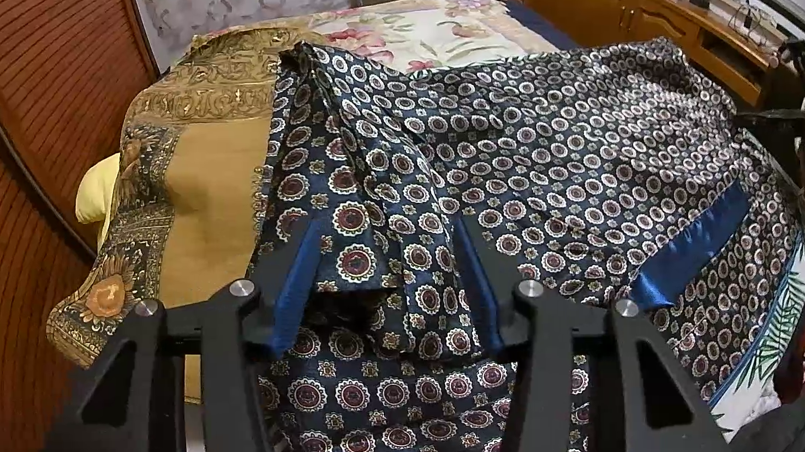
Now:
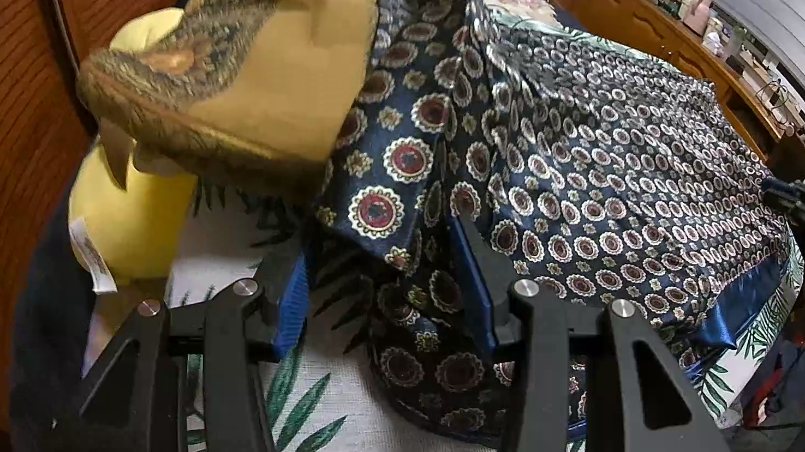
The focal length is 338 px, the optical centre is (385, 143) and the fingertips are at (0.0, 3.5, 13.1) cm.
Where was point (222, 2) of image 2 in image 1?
[133, 206]
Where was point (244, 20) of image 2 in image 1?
[151, 236]
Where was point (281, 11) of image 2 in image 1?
[178, 216]
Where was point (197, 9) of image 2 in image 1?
[116, 214]
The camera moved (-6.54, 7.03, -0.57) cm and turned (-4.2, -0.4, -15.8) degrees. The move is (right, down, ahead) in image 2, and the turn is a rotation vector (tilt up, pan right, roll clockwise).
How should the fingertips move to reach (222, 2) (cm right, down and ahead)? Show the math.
In image 1: (133, 206)
Lens distortion: too large to triangulate
Depth by eye ≈ 18.0 cm
Right of the camera ≈ -10.1 cm
Down from the camera ≈ -8.8 cm
From the fingertips = (right, down, depth) - fingertips = (-10.1, -8.8, 18.0) - (0.0, 3.5, 13.1) = (-10.1, -12.3, 4.9) cm
Between the fingers? no
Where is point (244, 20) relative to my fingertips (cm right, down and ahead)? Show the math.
In image 1: (151, 236)
Lens distortion: too large to triangulate
Depth by eye ≈ 16.5 cm
Right of the camera ≈ -7.7 cm
Down from the camera ≈ -6.7 cm
From the fingertips = (right, down, depth) - fingertips = (-7.7, -6.7, 16.5) - (0.0, 3.5, 13.1) = (-7.7, -10.2, 3.4) cm
Between the fingers? no
